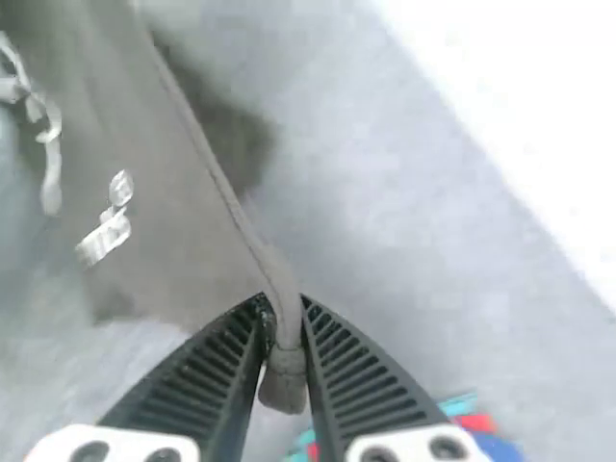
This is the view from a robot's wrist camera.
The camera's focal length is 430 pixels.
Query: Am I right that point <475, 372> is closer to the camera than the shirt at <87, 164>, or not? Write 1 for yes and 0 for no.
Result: 0
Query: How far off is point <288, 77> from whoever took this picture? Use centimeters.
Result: 38.8 centimeters
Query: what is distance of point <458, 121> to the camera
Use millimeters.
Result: 460 millimeters
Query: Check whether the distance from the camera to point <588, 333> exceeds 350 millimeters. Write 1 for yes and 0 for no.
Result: 1
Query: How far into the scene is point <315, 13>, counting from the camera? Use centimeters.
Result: 40.7 centimeters
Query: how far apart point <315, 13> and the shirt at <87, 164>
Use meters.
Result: 0.253 meters
